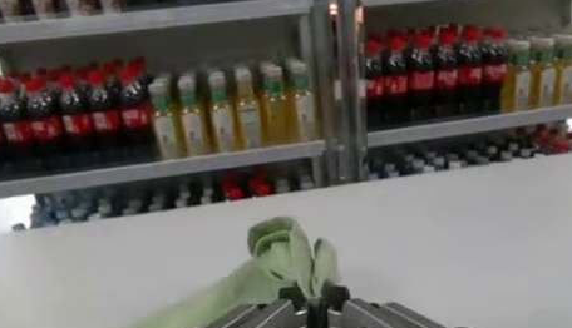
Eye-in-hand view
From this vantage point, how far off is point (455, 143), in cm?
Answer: 143.4cm
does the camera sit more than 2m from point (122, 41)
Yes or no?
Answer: No
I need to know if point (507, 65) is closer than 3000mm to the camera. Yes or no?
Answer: Yes
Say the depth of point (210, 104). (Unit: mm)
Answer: 1096mm
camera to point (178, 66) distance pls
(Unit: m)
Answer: 1.333m
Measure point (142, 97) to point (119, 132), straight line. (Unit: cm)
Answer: 10.8cm
